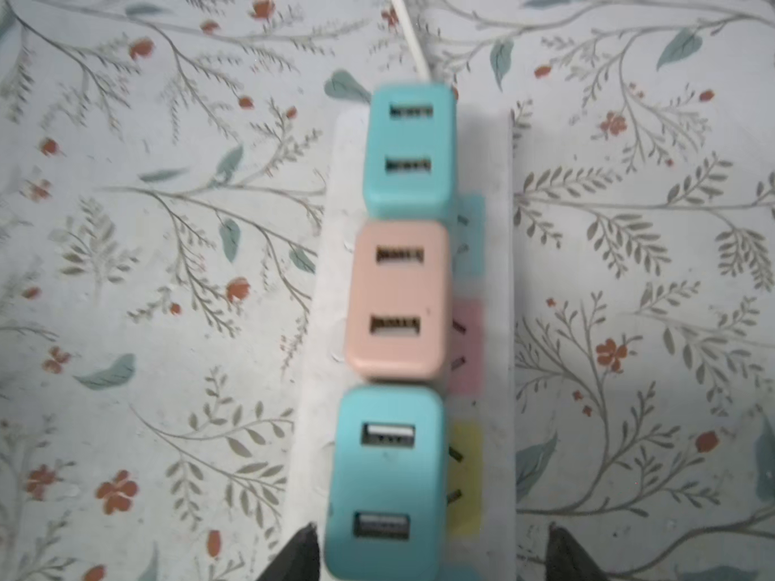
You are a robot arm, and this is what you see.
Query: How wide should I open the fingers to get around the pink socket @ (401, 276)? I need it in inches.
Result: Approximately 1 inch.
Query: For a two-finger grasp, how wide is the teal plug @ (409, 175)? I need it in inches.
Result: Approximately 1 inch.
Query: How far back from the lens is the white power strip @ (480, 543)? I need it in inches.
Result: Approximately 5 inches.
